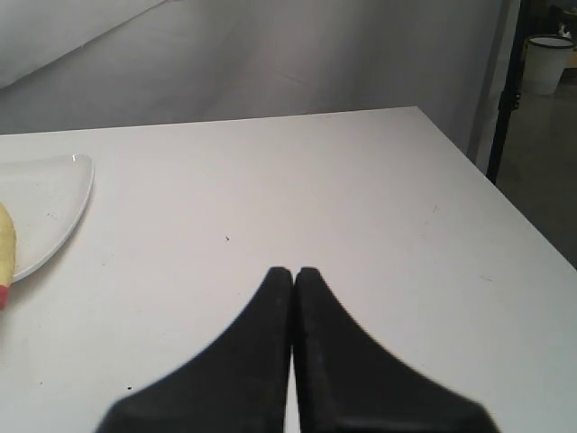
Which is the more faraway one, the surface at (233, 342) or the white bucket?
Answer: the white bucket
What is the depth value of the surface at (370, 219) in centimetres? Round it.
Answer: approximately 45cm
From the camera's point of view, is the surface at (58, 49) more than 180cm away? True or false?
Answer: false
